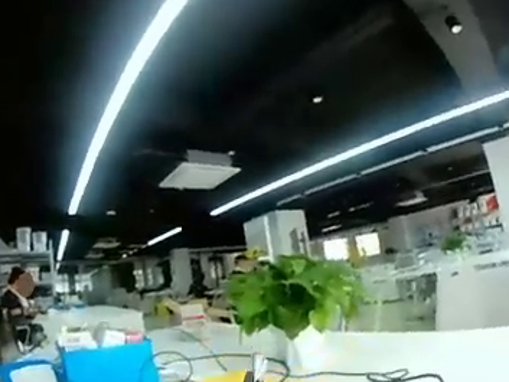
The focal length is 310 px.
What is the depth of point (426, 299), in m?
3.65
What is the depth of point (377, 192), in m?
5.38
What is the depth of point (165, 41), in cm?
197.1
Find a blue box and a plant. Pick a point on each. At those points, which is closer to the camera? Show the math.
Blue box: at (114, 374), depth ≈ 54.9 cm
Plant: at (297, 291), depth ≈ 72.1 cm
Compare the depths: 54.9 < 72.1
Closer: blue box
